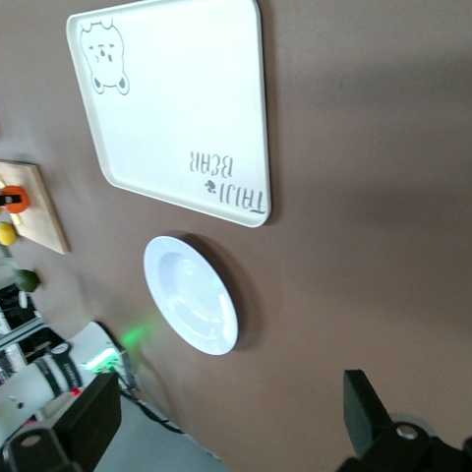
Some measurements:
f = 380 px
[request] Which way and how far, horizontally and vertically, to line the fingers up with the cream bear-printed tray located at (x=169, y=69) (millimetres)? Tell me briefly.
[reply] Approximately 98 mm left and 235 mm up.
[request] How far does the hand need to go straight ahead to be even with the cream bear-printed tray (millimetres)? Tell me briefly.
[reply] Approximately 348 mm.
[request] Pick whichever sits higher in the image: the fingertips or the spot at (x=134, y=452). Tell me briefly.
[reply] In the image, the fingertips appear higher than the spot at (x=134, y=452).
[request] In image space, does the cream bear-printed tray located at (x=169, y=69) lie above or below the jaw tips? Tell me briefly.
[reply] In the picture, the cream bear-printed tray located at (x=169, y=69) is above the jaw tips.
